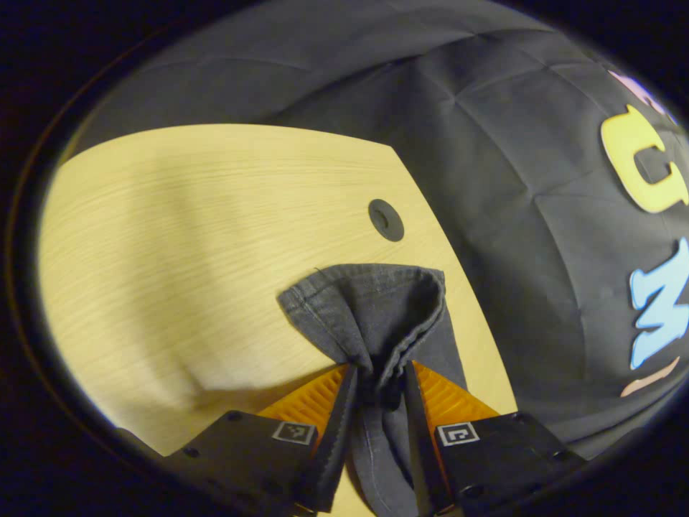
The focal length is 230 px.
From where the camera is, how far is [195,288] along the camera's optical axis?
0.369ft

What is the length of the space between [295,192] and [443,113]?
548 mm

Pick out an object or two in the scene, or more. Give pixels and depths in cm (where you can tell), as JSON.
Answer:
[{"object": "dark jeans", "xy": [375, 437]}, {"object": "pale wooden bench", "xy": [189, 238], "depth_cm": 11.9}]

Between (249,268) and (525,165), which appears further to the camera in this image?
(525,165)

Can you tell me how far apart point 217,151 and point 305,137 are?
0.113 meters

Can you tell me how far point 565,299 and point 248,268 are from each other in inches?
24.74

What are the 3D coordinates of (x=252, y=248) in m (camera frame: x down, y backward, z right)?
(-0.008, -0.145, -0.061)

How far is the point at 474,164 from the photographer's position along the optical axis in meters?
0.448

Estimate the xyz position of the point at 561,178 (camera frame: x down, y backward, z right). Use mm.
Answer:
(-215, -309, 475)

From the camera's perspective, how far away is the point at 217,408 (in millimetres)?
87

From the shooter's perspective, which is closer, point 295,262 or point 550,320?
point 295,262

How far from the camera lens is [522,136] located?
34.4cm

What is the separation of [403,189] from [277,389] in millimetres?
326

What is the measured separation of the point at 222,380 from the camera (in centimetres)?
9.9

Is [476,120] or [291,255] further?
[476,120]

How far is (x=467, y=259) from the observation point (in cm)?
50.9

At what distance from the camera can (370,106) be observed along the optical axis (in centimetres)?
58.1

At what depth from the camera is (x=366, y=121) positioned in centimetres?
61.1
